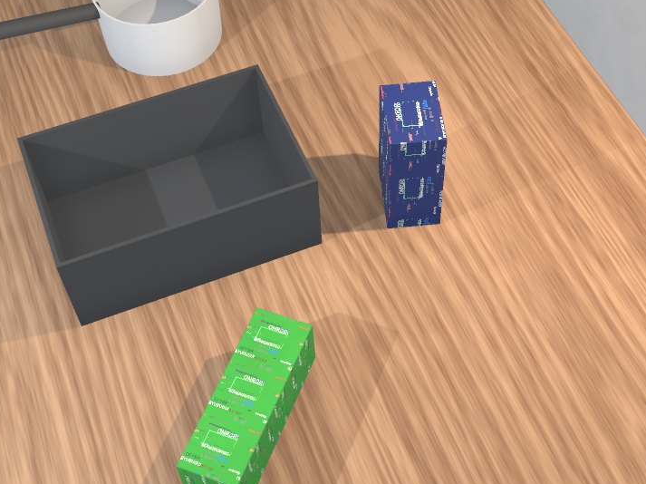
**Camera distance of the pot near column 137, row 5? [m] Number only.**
1.54

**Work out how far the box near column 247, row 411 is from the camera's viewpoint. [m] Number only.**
1.08

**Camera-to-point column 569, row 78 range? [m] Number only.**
1.43

